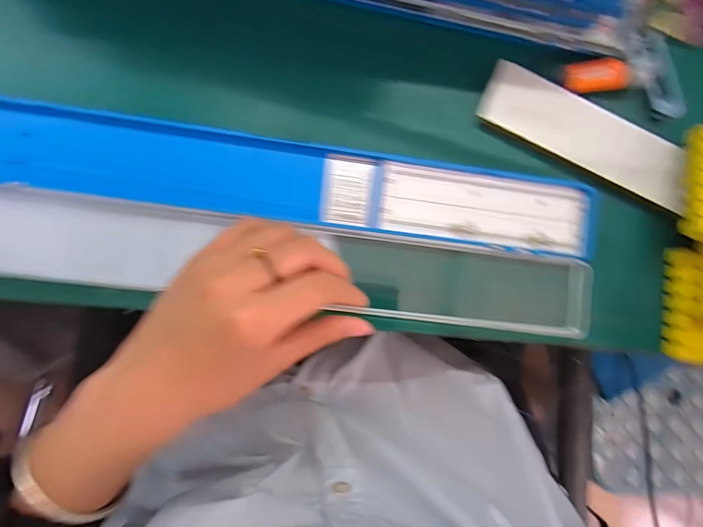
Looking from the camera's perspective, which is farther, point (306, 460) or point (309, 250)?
point (306, 460)

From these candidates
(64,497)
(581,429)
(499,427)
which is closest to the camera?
(64,497)

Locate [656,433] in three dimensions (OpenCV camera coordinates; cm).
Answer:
(42.1, 23.5, 53.7)

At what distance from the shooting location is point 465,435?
0.30m

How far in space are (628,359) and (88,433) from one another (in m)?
0.58

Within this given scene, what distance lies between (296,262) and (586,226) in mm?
209

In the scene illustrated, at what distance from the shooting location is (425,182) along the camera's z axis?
286mm

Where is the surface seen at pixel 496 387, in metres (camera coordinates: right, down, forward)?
(0.115, 0.098, 0.315)

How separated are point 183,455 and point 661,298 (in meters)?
0.40

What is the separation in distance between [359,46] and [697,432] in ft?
2.14

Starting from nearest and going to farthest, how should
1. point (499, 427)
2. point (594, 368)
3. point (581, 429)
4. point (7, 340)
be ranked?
1. point (499, 427)
2. point (581, 429)
3. point (594, 368)
4. point (7, 340)

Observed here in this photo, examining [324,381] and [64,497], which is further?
[324,381]

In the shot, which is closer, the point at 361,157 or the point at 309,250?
the point at 309,250

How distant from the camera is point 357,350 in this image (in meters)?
0.35

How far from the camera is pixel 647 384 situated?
53.1cm

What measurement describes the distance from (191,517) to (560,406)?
0.36 metres

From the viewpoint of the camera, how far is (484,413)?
304 millimetres

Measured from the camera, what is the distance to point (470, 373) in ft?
1.04

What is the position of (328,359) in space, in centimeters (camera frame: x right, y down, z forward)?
(-1.8, 8.1, 35.1)

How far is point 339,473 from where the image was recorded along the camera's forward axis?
0.29 m

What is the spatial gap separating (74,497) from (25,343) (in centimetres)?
50.0

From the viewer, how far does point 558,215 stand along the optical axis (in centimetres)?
28.6

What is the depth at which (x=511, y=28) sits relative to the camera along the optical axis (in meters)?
0.29
